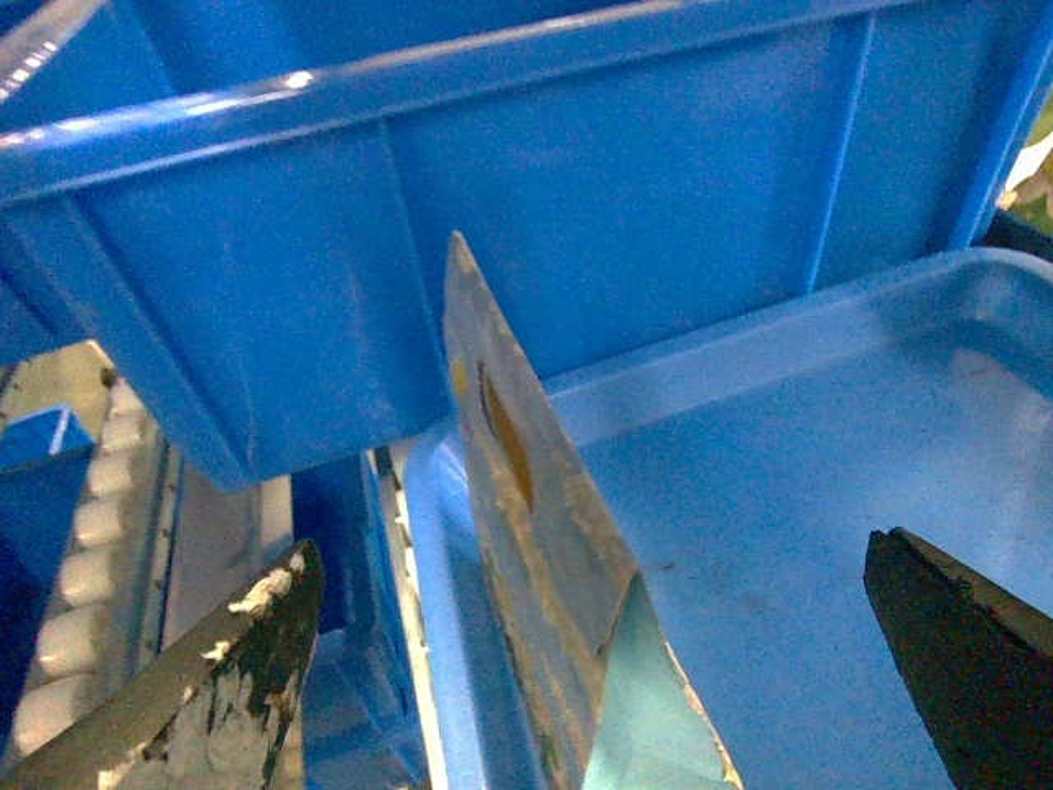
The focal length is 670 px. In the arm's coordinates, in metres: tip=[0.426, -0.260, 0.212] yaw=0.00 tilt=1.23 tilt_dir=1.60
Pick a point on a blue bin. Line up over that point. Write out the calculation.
Blue bin: at (242, 237)
Going straight down, the gripper lands at: (602, 559)
Error right in the image ≈ -0.116 m
Error up in the image ≈ 0.151 m
Image right, in the arm's axes = (cos(yaw), sin(yaw)) = (cos(0.00), sin(0.00)) = (1.000, 0.000)
Image up, in the arm's axes = (-sin(yaw), cos(yaw)) = (0.000, 1.000)
Move = error right * image right + error up * image up = -0.116 * (1.000, 0.000) + 0.151 * (0.000, 1.000) = (-0.116, 0.151) m
Goal = tip + move = (0.426, -0.260) + (-0.116, 0.151) = (0.310, -0.109) m
Length of the move = sqrt((-0.116)^2 + 0.151^2) = 0.190 m
Lined up before the move (within 0.02 m)? 0.190 >= 0.02, so no
